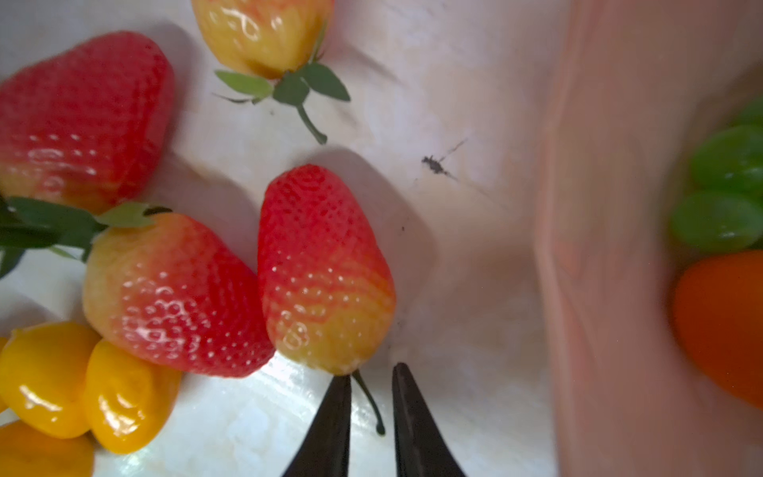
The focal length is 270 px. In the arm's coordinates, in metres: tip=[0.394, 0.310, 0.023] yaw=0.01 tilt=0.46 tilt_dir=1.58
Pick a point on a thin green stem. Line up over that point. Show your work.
Thin green stem: at (374, 410)
Where the gripper would land: (374, 370)
Error right in the image ~ 0.000 m
Error up in the image ~ -0.015 m
Image right, in the arm's axes = (cos(yaw), sin(yaw)) = (cos(0.01), sin(0.01)) = (1.000, 0.010)
Image up, in the arm's axes = (-sin(yaw), cos(yaw)) = (-0.010, 1.000)
Move = error right * image right + error up * image up = 0.000 * (1.000, 0.010) + (-0.015) * (-0.010, 1.000) = (0.000, -0.015) m
New position = tip + move = (0.394, 0.310) + (0.000, -0.015) = (0.394, 0.295) m
Distance to move = sqrt(0.000**2 + (-0.015)**2) = 0.015 m
Lined up before moving (within 0.02 m)? 0.015 < 0.02, so yes
